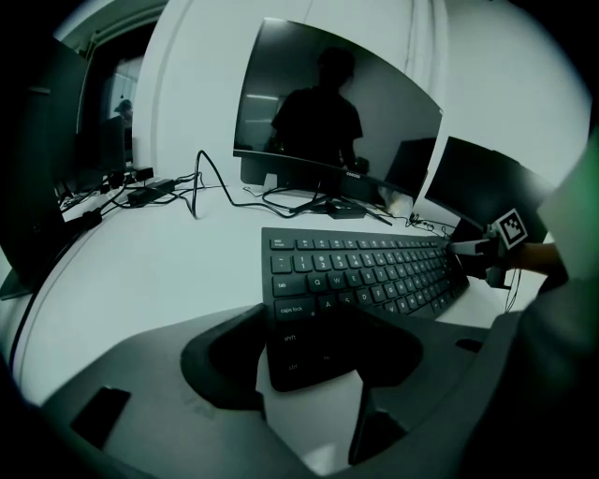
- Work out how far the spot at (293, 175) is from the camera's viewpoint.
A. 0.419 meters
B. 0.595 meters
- A. 0.419 meters
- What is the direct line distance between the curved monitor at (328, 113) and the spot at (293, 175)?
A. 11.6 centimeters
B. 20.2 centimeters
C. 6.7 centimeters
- B. 20.2 centimeters
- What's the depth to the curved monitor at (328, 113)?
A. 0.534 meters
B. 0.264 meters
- B. 0.264 meters
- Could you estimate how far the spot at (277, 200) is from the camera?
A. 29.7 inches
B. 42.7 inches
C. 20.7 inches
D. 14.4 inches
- D. 14.4 inches
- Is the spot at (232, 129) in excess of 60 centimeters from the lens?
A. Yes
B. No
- B. No
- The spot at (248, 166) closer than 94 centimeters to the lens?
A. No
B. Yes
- B. Yes
